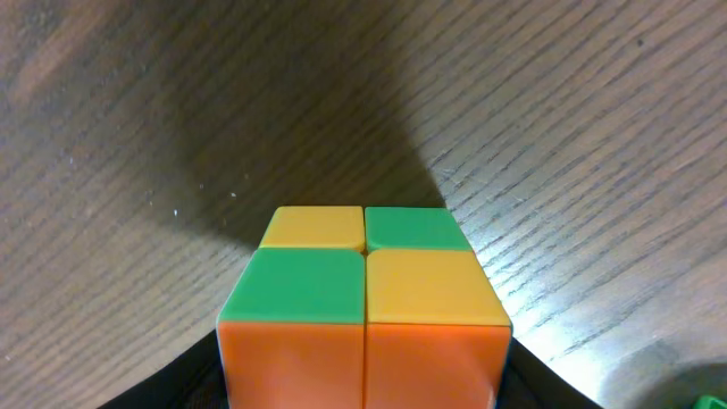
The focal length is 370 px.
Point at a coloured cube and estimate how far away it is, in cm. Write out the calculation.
Pixel: (307, 226)
Opposite edges: (269, 224), (363, 229)
Size in the image = sqrt((363 - 269)^2 + (229 - 224)^2) = 94 px
Actual size: about 2.4 cm
Distance = focal length * actual size / size in the image = 370 * 2.4 / 94 = 9.4 cm
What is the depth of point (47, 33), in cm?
8.9
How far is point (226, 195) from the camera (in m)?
0.10
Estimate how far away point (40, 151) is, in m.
0.10
